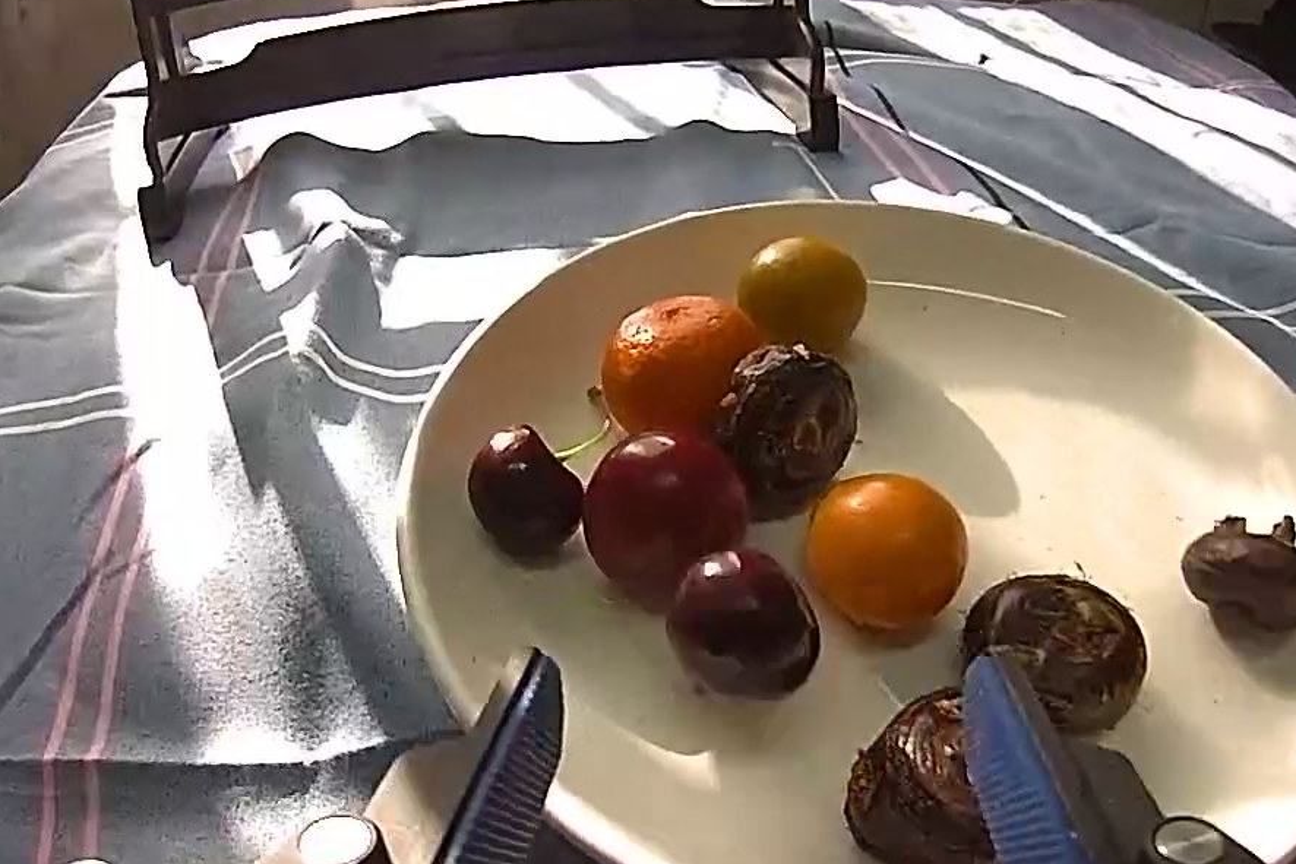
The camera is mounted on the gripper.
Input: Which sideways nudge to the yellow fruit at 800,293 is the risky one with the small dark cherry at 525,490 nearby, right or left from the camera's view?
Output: Left
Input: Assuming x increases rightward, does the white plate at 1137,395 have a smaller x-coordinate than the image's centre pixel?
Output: No
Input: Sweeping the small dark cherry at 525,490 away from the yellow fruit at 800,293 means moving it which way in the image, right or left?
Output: Left
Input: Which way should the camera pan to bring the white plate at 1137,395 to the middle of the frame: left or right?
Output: Right
